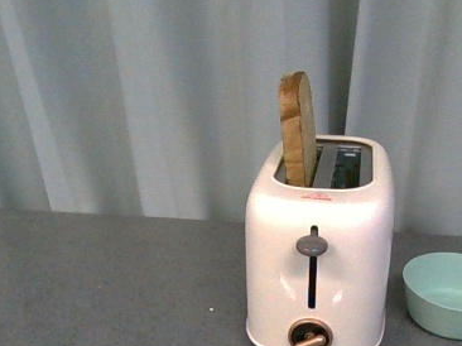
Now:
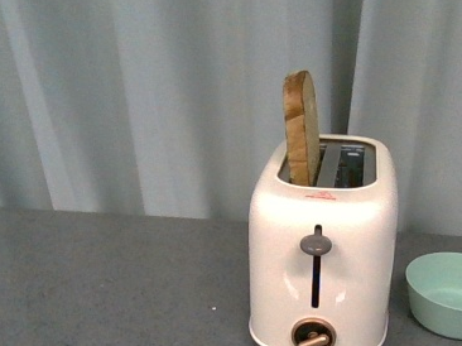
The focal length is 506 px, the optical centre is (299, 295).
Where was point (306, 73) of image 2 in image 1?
[302, 74]
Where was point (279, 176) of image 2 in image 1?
[276, 177]
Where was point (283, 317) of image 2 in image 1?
[280, 318]
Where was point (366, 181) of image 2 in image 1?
[363, 181]
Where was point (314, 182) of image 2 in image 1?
[311, 183]
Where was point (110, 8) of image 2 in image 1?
[107, 9]
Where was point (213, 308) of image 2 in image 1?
[211, 309]
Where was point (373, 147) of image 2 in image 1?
[369, 147]
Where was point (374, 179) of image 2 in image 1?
[370, 180]
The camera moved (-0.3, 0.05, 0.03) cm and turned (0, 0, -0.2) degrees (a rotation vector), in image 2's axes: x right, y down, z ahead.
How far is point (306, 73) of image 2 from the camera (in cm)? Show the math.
In image 1: (302, 74)
Lens distortion: small
Without the rotation = (302, 74) rotated by (0, 0, 0.2) degrees = (303, 74)
Parallax in x = 303 − 306 = -3 px, too small to triangulate
Depth by eye ≈ 45.0 cm
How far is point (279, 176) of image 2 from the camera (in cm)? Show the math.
In image 1: (276, 177)
Lens distortion: small
Without the rotation = (276, 177) rotated by (0, 0, 0.2) degrees = (276, 177)
Parallax in x = 276 − 279 = -3 px, too small to triangulate
Depth by eye ≈ 45.2 cm
